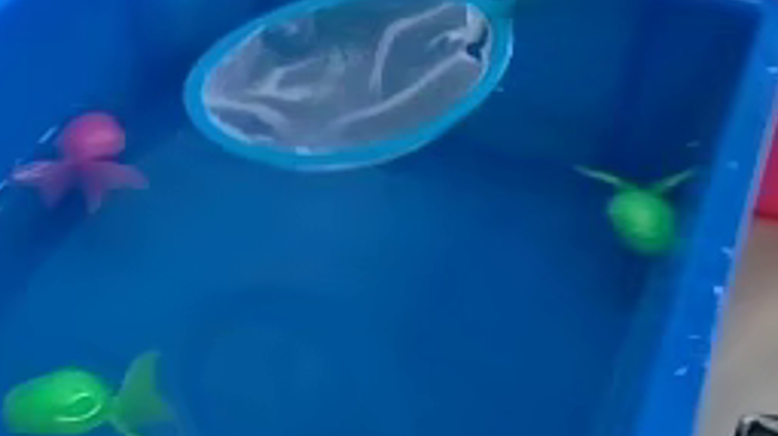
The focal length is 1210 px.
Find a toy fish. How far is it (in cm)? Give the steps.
Position in the image: (65, 400)
Opposite edges: (4, 406), (171, 415)
Span in the image = √((171 - 4)² + (415 - 406)²) = 167 px
Real span ≈ 4.1 cm
Distance from the camera = focal length · real span / span in the image = 1210 · 4.1 / 167 = 29.7 cm
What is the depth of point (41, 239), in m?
0.33
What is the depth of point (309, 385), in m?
0.31
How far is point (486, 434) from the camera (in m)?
0.30
